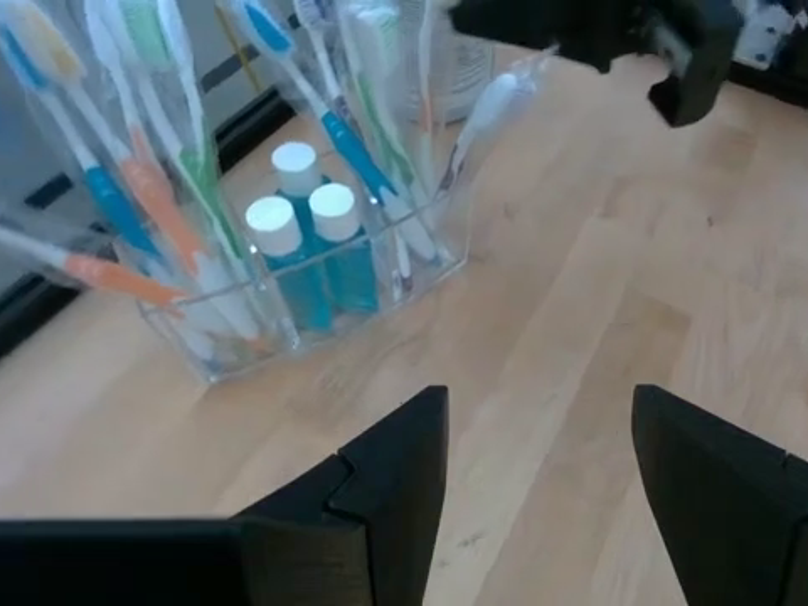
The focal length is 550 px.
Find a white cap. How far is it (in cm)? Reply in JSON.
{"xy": [332, 201], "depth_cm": 27.0}
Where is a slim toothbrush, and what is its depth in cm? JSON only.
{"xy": [268, 34], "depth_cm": 24.0}
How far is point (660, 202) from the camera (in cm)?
41.8
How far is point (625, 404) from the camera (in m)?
0.324
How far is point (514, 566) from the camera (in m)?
0.271
